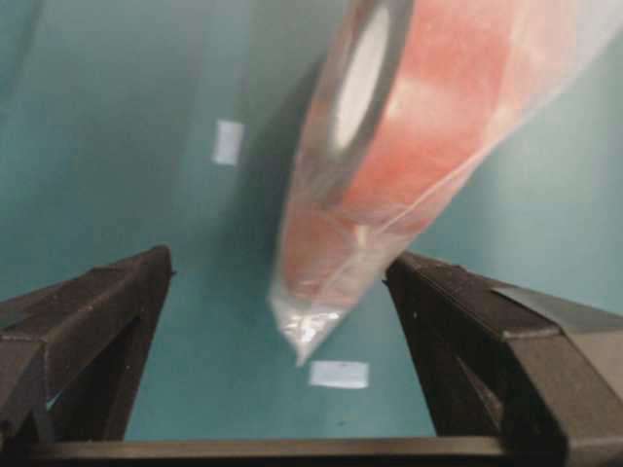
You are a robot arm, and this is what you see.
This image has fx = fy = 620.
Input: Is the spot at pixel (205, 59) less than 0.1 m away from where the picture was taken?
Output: no
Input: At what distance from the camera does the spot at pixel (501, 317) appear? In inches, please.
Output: 3.8 in
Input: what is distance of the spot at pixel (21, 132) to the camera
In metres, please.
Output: 0.225 m
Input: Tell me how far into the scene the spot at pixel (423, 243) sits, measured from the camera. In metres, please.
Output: 0.213 m
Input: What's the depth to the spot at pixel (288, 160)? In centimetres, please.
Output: 22.4 cm
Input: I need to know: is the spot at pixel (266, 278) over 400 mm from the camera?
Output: no
